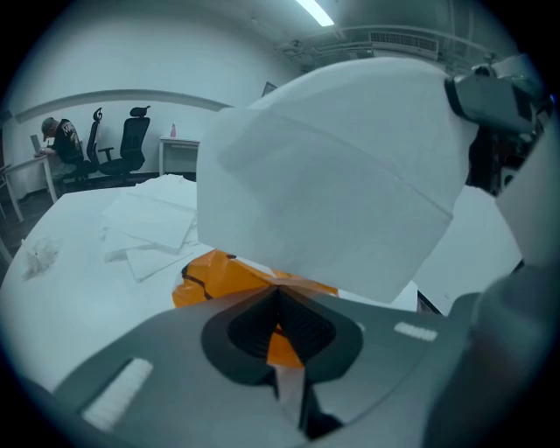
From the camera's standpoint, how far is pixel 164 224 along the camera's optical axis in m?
0.165

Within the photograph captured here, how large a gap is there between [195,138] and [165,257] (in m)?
2.428

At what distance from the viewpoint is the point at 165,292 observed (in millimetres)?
112

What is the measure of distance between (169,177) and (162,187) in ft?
0.226

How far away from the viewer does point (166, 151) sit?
158.4 cm

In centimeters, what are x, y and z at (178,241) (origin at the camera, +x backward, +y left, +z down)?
(-16.2, 13.7, 2.5)

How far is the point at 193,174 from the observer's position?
82.41 inches

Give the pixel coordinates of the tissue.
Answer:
(332,176)

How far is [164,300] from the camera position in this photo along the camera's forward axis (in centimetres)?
10.5

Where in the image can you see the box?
[220,276]

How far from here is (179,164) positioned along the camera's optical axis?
1.841 meters

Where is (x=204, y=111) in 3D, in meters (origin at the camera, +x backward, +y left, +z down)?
(-1.535, 1.099, -1.751)

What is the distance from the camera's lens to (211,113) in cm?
161.4

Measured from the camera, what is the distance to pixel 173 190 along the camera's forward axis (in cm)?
22.3
